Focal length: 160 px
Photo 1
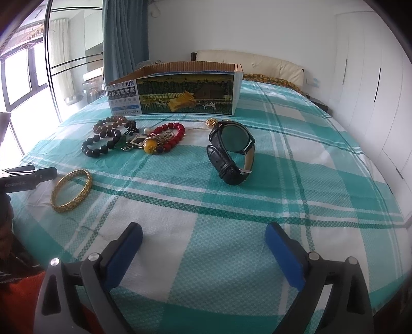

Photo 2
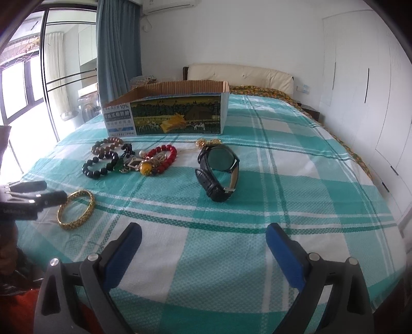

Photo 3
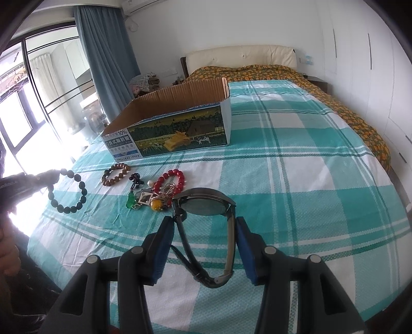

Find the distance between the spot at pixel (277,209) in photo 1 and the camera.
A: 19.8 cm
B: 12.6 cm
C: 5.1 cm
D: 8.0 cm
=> B
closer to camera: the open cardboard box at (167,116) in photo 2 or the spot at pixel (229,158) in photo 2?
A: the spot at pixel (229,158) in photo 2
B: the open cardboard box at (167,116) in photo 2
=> A
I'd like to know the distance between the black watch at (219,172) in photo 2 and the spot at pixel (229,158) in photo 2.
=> 2.6 cm
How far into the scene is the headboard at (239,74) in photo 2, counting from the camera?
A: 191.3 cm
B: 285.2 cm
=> A
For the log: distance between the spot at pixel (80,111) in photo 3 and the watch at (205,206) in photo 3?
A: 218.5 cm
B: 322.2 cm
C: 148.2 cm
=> B
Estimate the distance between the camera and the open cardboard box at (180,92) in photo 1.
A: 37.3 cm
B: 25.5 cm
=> B
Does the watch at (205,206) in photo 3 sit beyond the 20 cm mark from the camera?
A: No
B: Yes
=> A
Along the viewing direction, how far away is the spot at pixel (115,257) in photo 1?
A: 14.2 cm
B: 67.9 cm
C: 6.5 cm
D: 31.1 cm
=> C
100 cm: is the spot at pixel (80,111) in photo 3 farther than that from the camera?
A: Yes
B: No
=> A
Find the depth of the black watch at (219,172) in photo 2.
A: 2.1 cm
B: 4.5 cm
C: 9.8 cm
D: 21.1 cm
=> D
